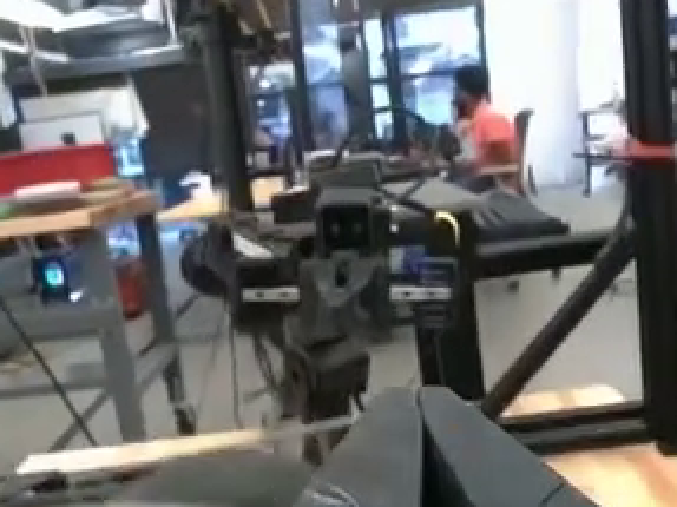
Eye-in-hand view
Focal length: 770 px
**From this vantage point, how far off is the spot at pixel 350,310? (in metres) Return JSON.**
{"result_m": 0.61}

**the depth at the spot at pixel 638,173? (in metres) Return JSON.**
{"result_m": 0.76}

**Range to the spot at pixel 588,88? (in metres) Return JSON.**
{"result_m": 4.98}

**Is it the case that the spot at pixel 305,36 is closer to the camera than the spot at pixel 465,29? Return JSON.**
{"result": true}

**Work out how far the spot at pixel 305,36 is from the spot at pixel 546,107. (in metres) Return JSON.**
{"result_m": 4.09}

